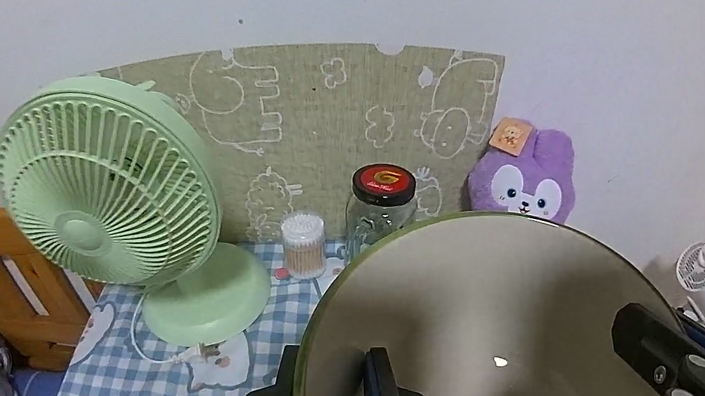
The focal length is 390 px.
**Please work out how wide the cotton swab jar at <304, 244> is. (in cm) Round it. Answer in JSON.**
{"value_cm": 5}

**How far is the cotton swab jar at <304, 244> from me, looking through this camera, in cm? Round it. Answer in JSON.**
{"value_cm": 47}

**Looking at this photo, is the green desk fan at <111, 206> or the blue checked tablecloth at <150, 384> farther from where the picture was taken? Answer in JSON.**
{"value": "blue checked tablecloth"}

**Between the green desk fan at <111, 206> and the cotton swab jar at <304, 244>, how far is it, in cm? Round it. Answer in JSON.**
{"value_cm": 26}

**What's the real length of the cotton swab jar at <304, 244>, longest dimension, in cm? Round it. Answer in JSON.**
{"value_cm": 8}

